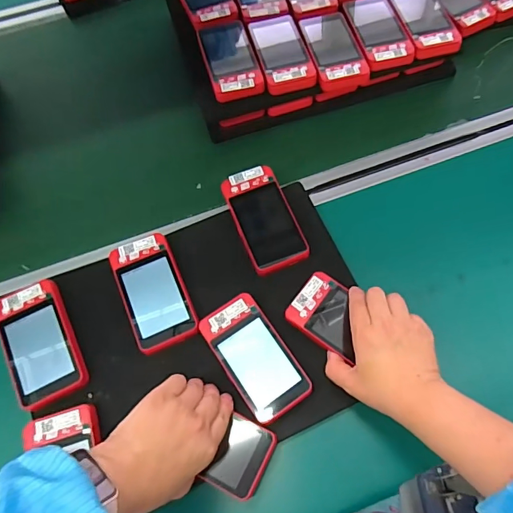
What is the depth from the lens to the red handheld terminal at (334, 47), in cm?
55.4
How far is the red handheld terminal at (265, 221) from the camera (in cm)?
49.5
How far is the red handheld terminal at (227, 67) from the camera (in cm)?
54.4
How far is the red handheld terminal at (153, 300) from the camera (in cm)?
45.6
